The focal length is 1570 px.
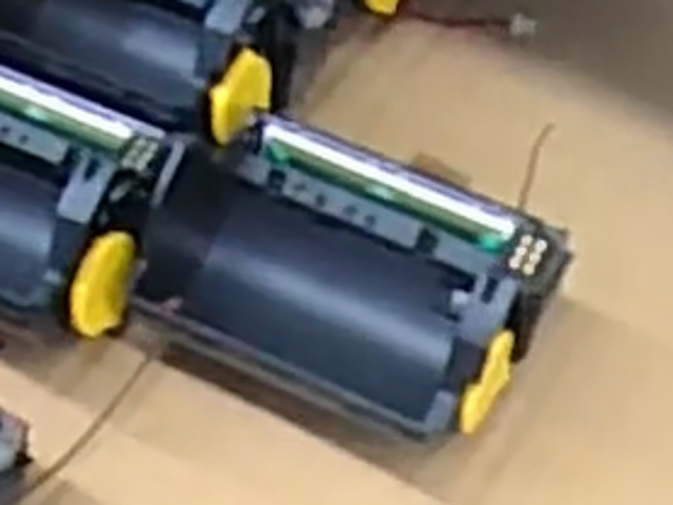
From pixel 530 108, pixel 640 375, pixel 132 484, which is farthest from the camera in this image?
pixel 530 108

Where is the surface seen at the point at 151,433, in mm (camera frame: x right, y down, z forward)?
(-35, 34, 297)

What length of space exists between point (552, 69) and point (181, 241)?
10.8 cm

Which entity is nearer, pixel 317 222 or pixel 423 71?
pixel 317 222

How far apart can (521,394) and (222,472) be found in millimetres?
61

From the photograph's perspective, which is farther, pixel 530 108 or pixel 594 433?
pixel 530 108

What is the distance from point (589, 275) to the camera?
329mm

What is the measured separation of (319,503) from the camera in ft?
0.959

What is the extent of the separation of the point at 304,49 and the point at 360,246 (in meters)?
0.048

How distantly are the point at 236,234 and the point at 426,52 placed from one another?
3.11 inches

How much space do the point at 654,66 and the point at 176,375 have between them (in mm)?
146

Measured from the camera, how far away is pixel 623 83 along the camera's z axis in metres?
0.374

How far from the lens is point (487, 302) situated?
269 mm

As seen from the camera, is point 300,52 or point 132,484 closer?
point 132,484

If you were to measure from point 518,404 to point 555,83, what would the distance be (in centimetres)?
9.2

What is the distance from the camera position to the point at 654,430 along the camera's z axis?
312 mm

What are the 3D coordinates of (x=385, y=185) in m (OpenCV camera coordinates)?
(0.009, -0.013, 0.306)

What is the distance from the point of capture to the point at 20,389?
298 millimetres

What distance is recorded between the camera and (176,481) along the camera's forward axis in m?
0.291

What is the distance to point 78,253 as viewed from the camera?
280 mm

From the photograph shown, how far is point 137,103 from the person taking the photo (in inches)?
11.90

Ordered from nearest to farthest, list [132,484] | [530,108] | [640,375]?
[132,484] → [640,375] → [530,108]

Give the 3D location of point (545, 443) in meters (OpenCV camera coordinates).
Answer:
(0.040, 0.036, 0.306)
